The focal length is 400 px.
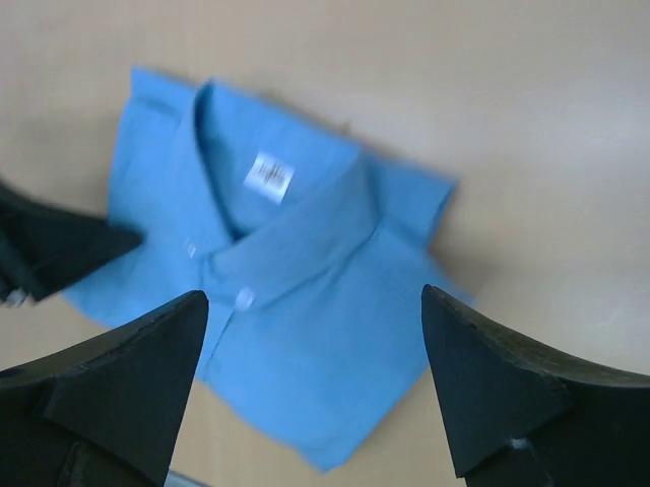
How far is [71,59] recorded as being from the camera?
0.359 m

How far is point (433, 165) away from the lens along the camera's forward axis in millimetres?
248

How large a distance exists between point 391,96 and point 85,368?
0.227 metres

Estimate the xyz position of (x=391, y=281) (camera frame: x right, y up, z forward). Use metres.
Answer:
(0.040, -0.022, 0.250)

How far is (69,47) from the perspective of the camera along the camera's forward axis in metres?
0.357

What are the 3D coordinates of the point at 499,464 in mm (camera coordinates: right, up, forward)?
(36, -46, 84)

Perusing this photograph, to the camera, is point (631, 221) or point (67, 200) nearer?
point (631, 221)

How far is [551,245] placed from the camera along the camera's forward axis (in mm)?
230

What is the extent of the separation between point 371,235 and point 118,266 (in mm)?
218

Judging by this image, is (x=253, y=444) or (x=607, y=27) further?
(x=253, y=444)

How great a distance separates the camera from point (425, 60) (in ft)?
0.785

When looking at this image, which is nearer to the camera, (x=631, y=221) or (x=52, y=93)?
(x=631, y=221)

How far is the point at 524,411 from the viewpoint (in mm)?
72

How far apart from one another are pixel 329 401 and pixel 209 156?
188 mm

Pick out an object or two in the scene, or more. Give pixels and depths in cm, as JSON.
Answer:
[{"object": "white collar label", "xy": [269, 176], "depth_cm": 26.1}, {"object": "shirt", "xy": [284, 304], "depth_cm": 27.6}]

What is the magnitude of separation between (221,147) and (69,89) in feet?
0.677

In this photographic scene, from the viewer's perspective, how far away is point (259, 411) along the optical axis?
304 millimetres

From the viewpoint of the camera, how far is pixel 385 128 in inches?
10.08
